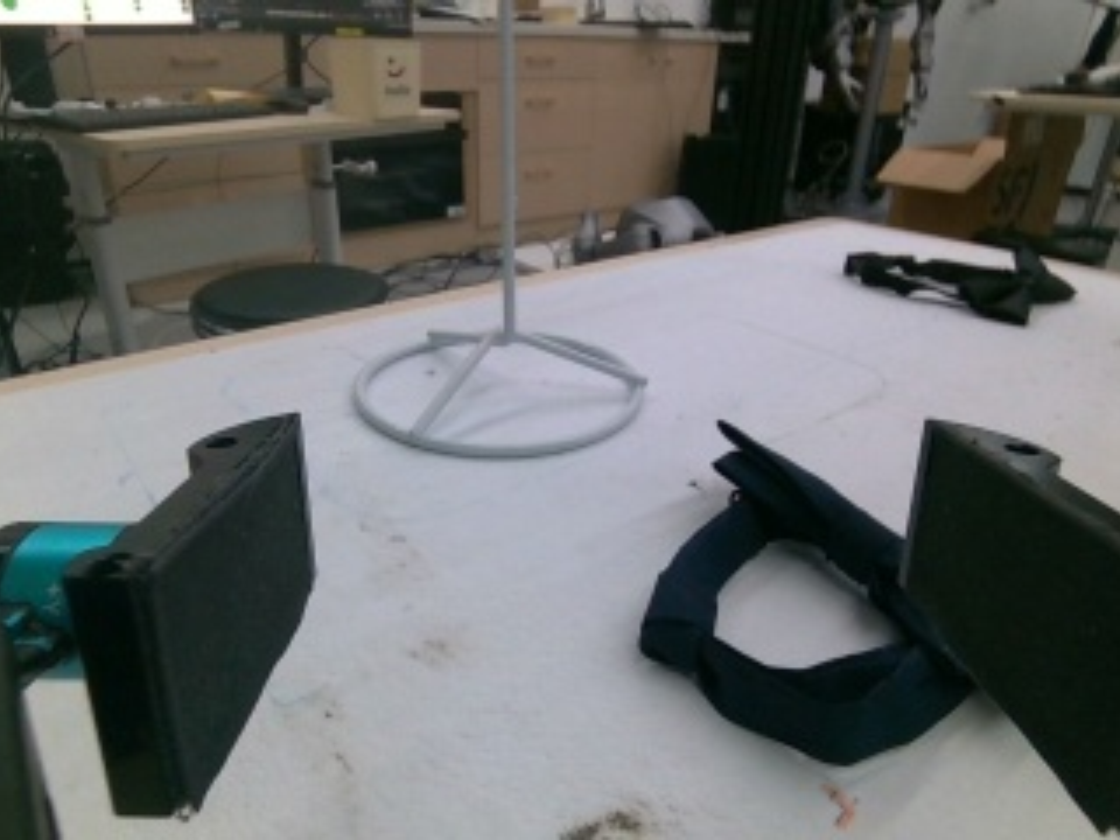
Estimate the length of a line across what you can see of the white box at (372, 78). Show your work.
Real size ~ 17.1 cm
Endpoints: (334, 78), (418, 78)
Apparent size = 418 - 334 = 84 px
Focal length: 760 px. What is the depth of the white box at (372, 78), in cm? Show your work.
Depth = focal length * real size / apparent size = 760 * 17.1 / 84 = 154.7 cm
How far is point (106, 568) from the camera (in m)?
0.063
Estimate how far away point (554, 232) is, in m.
3.224
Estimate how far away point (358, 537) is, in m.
0.260
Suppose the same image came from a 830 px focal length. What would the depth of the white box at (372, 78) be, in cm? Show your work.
Depth = focal length * real size / apparent size = 830 * 17.1 / 84 = 169.0 cm
